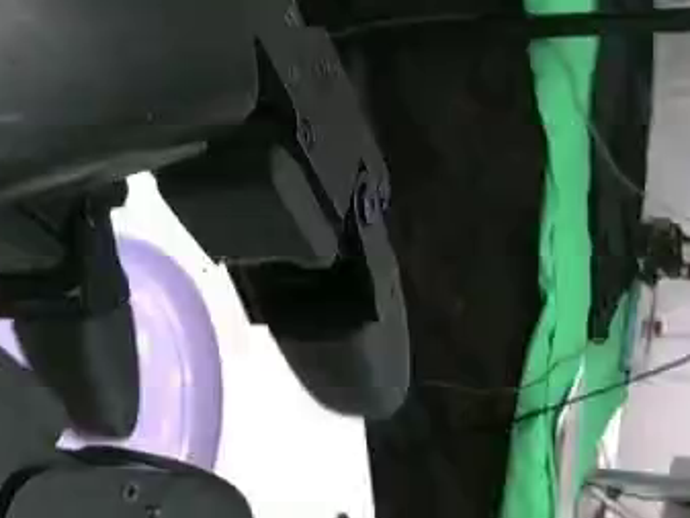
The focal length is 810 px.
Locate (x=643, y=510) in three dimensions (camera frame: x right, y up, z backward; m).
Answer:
(0.706, -0.601, -1.935)

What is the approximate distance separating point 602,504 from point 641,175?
759 mm

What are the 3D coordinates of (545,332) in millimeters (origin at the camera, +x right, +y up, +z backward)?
(239, -90, -991)

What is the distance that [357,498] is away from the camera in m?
0.73

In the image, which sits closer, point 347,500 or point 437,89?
point 347,500

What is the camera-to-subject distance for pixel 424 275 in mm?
1008

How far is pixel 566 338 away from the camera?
1.08 meters

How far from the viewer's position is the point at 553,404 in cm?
104.6

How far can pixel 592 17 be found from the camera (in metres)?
0.88

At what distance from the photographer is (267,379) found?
573mm

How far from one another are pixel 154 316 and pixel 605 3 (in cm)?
88.0

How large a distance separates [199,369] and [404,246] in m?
0.57

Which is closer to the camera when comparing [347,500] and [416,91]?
[347,500]

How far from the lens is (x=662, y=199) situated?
6.827 feet

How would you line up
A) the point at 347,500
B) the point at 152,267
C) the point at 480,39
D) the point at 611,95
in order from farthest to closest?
the point at 611,95 > the point at 480,39 > the point at 347,500 > the point at 152,267

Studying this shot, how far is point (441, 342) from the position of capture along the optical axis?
40.44 inches

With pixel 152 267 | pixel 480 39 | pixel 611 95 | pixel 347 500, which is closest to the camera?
pixel 152 267

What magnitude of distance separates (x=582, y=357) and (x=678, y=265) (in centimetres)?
27.4

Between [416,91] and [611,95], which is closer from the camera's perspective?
[416,91]

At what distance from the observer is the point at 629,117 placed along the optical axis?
123.5 centimetres

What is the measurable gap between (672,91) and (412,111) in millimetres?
1291

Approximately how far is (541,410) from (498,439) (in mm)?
66

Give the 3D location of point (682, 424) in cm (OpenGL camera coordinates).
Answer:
(88.0, -43.9, -216.4)
